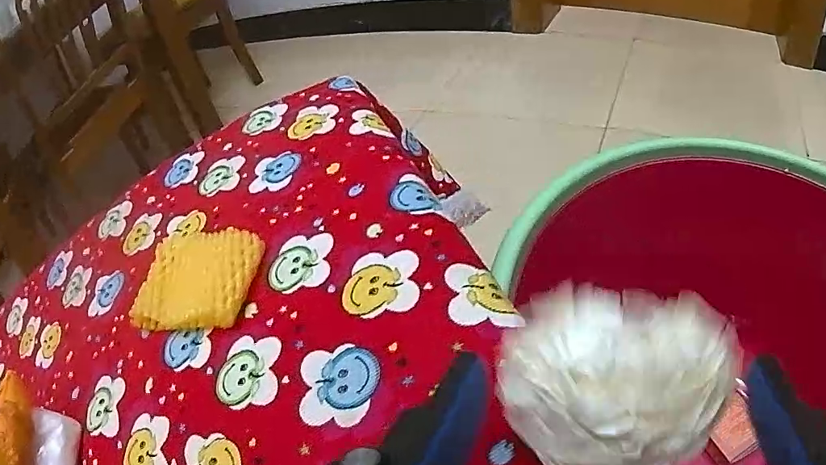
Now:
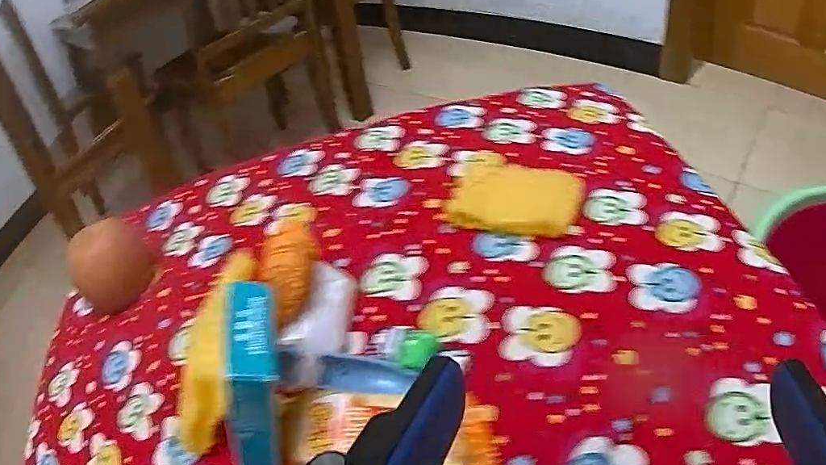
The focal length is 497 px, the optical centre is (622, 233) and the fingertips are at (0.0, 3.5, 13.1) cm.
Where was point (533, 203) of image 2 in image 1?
[203, 284]
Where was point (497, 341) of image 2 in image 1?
out of view
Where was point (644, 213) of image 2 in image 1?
[329, 265]
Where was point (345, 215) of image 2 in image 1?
[80, 331]
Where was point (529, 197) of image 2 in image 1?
[200, 277]
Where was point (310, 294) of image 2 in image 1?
[35, 452]
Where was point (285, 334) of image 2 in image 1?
out of view
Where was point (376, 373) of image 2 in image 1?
out of view
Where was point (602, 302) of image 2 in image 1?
[262, 420]
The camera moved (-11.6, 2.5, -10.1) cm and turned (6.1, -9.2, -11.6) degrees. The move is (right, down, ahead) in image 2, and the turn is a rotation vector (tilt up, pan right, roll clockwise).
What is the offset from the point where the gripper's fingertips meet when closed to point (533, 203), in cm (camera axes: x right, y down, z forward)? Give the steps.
In image 1: (203, 284)
Lens distortion: too large to triangulate
Depth ≈ 29.8 cm
Right of the camera = (x - centre x) × depth / focal length = (533 - 622) × 29.8 / 497 = -5.3 cm
Down from the camera = (y - centre y) × depth / focal length = (203 - 233) × 29.8 / 497 = -1.8 cm
Offset = (right, down, depth) - fingertips = (-5.3, -1.8, 29.8) - (0.0, 3.5, 13.1) = (-5.3, -5.3, 16.7) cm
Between the fingers? no
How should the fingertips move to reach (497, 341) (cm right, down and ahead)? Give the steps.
In image 1: out of view, so can't triangulate
Depth ≈ 23.9 cm
Right of the camera ≈ -6.3 cm
Down from the camera ≈ 5.4 cm
Offset = (right, down, depth) - fingertips = (-6.3, 5.4, 23.9) - (0.0, 3.5, 13.1) = (-6.3, 1.9, 10.8) cm
Between the fingers? no
